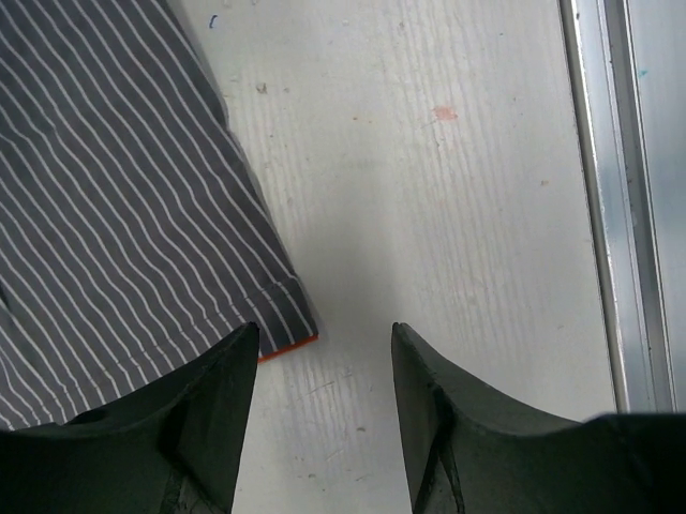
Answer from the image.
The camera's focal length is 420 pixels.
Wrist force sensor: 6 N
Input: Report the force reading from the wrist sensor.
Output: The wrist force sensor reads 6 N.
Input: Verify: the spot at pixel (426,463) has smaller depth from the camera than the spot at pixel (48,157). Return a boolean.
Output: true
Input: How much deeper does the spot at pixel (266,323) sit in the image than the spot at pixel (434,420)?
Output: 87 mm
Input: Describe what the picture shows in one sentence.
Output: A dark grey cloth with light stripes lies on a scuffed white surface beside a metal rail, with two black gripper fingers at the bottom of the view.
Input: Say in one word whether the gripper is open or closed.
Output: Open
